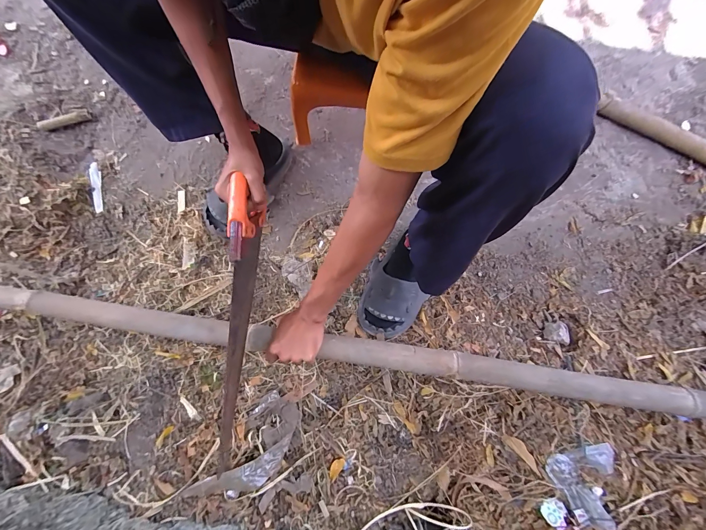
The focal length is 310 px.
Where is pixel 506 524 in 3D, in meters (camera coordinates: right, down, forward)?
(0.301, 0.509, 0.597)

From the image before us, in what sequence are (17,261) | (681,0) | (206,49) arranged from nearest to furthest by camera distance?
(206,49) → (17,261) → (681,0)

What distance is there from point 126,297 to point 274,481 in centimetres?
52.4

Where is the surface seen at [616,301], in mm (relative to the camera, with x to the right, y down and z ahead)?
(636, 89, 737)

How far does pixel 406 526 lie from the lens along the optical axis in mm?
633

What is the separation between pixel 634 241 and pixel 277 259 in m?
0.917

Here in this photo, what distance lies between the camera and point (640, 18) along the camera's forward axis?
96.6 cm

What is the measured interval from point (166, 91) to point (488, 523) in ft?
3.453

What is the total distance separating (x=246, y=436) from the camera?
0.592 meters

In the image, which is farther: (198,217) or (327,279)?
(198,217)

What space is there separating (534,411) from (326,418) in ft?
1.409

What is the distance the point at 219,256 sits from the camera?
776 mm

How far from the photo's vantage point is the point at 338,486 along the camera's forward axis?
601 millimetres

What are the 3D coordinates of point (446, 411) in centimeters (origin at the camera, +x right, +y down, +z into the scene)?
(19.6, 30.4, 63.6)

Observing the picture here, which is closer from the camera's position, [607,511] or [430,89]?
[430,89]

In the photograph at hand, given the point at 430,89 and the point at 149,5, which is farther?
the point at 149,5

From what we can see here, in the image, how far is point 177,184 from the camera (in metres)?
0.843

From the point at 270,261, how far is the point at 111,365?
400mm

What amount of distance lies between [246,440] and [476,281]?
613mm

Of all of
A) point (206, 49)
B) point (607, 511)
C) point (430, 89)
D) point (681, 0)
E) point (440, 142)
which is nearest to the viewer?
point (430, 89)

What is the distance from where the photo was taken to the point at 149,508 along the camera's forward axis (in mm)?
553

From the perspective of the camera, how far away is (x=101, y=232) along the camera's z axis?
0.818 meters

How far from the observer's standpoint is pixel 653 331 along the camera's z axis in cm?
69.9
